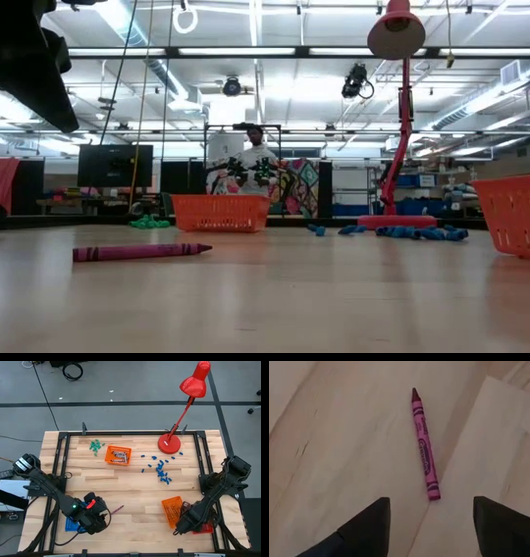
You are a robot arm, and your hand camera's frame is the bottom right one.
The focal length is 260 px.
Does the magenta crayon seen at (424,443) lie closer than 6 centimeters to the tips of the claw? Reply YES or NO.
NO
